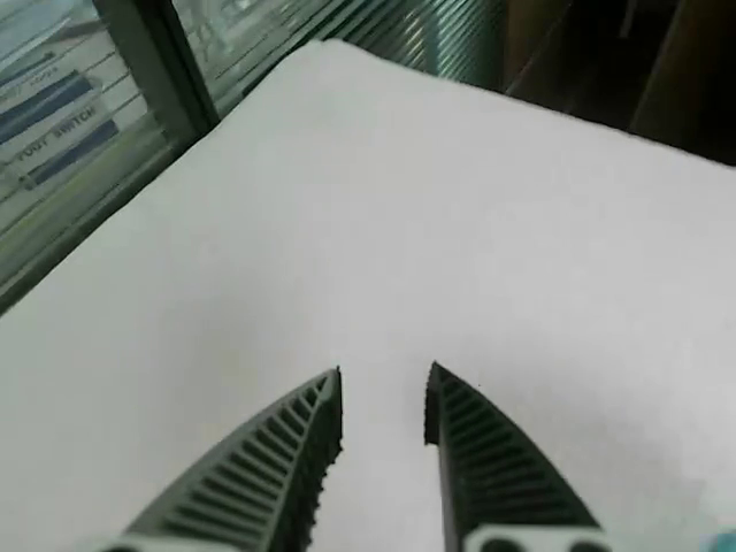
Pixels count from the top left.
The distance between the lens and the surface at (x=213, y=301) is 0.434 metres.
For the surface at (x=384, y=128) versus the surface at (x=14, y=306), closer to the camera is the surface at (x=14, y=306).
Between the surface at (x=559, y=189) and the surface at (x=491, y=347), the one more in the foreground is the surface at (x=491, y=347).
